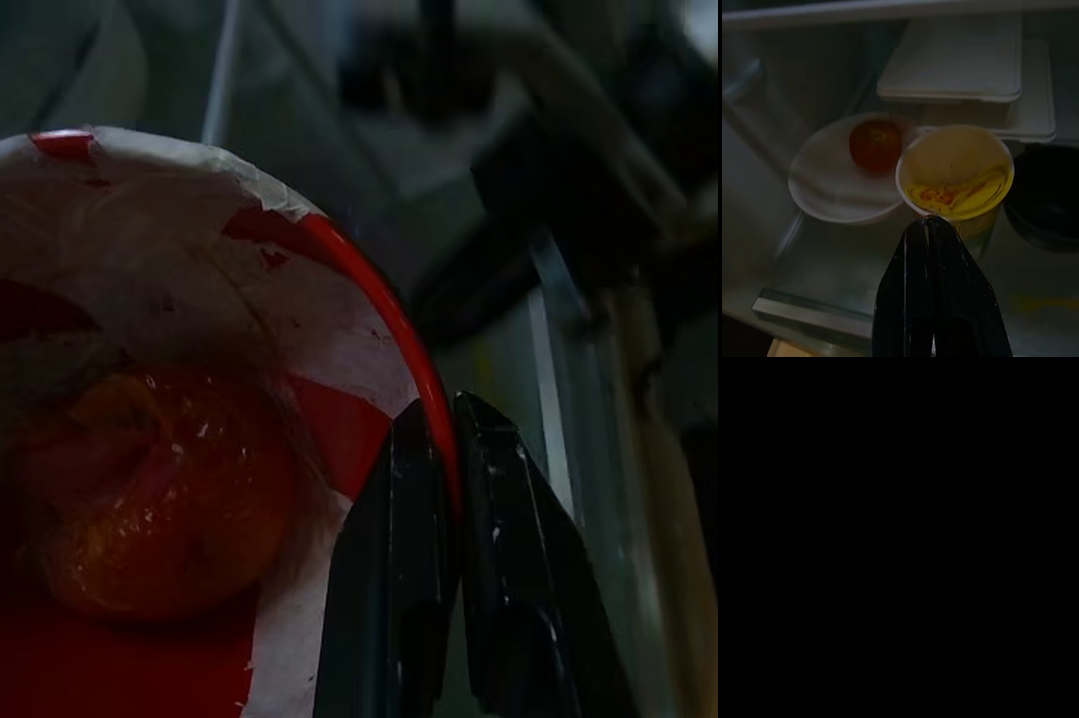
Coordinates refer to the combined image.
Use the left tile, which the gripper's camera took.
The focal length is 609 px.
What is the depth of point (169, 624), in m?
0.143
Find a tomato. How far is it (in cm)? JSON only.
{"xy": [155, 493], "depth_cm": 13.0}
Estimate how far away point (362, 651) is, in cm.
6.4
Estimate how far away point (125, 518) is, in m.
0.129
